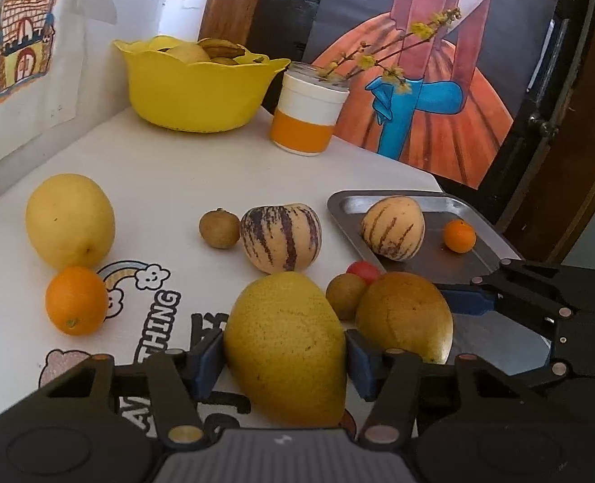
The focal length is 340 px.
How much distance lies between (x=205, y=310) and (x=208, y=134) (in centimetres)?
26.6

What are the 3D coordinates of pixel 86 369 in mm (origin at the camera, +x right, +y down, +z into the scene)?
(-62, 37, 79)

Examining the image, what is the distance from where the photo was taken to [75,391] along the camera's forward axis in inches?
2.78

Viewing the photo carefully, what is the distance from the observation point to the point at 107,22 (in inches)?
10.47

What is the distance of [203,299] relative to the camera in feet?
0.603

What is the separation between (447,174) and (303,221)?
77.4 centimetres

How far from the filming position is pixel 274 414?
117 mm

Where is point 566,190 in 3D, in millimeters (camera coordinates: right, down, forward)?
(696, -141, 652)

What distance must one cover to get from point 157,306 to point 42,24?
9.66 inches

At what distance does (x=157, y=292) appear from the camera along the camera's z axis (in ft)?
0.579

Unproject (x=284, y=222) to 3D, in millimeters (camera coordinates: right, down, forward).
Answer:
(-7, -11, 191)

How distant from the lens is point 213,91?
310 millimetres

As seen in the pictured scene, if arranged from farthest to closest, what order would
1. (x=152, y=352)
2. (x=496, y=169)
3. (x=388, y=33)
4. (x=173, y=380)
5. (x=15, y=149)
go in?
(x=496, y=169) > (x=388, y=33) > (x=15, y=149) > (x=152, y=352) > (x=173, y=380)

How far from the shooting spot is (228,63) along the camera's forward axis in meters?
0.379

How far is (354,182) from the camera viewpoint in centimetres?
38.5

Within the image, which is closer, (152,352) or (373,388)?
(373,388)

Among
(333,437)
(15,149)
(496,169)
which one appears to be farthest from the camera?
(496,169)

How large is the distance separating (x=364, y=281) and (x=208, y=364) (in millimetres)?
124

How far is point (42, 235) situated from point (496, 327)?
0.320 meters

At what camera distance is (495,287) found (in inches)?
6.42

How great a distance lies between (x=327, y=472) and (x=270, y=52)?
2.419 ft

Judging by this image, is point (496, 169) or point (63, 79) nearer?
point (63, 79)

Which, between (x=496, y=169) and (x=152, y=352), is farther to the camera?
(x=496, y=169)
